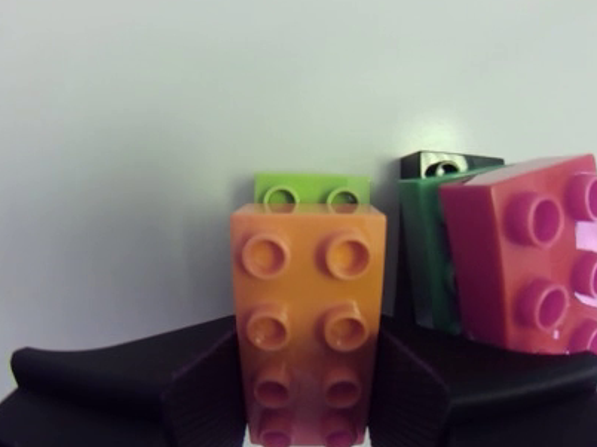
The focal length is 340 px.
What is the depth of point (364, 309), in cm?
7.7
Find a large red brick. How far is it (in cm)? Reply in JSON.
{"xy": [526, 260], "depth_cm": 5.1}
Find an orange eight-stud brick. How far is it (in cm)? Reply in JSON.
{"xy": [302, 327], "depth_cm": 7.7}
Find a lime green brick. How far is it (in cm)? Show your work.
Location: (314, 193)
Endpoints: (254, 188), (370, 188)
Span in the image = 370 - 254 = 116 px
True span ~ 3.2 cm
Depth = focal length * true span / span in the image = 340 * 3.2 / 116 = 9.4 cm
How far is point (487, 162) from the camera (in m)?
0.096
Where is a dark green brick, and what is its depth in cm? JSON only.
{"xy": [422, 260], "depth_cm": 7.9}
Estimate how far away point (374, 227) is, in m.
0.074
